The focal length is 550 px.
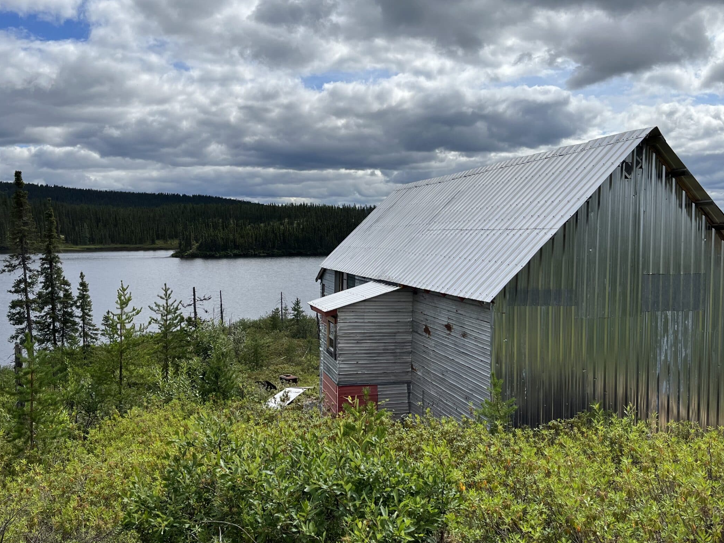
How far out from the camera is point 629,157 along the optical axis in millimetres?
14734

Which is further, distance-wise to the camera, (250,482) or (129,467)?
(129,467)

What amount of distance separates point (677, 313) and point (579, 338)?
3379 millimetres

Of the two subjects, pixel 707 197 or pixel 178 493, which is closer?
pixel 178 493

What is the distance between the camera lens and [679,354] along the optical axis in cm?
1560

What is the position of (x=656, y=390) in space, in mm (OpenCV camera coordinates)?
(8172, 3301, 15409)

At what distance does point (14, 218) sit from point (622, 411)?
111ft

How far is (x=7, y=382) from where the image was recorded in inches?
925

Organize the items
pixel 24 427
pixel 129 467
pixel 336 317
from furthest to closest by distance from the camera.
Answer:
pixel 336 317 > pixel 24 427 > pixel 129 467

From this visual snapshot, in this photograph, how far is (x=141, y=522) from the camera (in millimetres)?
6439

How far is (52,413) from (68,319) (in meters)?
22.9

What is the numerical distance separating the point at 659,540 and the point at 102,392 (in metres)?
19.7

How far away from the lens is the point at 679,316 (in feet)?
50.9

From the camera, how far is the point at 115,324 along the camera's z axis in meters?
20.2

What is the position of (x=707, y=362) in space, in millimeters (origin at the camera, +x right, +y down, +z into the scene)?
(9940, 2597, 15908)

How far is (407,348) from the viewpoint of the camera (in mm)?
18397

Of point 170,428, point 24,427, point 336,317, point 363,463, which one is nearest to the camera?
point 363,463

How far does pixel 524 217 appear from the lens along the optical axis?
51.3 ft

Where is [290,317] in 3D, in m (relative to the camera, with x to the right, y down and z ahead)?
(-6.79, 4.30, 52.57)

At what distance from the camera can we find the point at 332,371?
62.3 feet

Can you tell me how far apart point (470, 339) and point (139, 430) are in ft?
29.2

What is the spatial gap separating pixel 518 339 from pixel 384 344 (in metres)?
5.41

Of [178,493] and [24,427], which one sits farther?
[24,427]
